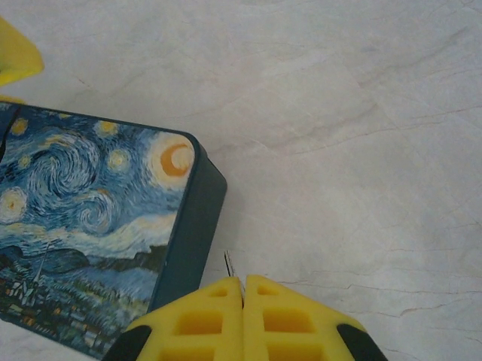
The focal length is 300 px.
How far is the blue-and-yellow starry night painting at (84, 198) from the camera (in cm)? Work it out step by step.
Real size: about 12.8 cm
Edges: (58, 340), (99, 120)
Apparent size = sqrt((99 - 58)^2 + (340 - 120)^2) = 224 px
Distance from the camera = focal length * real size / apparent size = 300 * 12.8 / 224 = 17.1 cm
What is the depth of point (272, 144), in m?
0.24
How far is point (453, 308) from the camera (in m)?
0.19
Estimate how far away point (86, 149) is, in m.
0.18
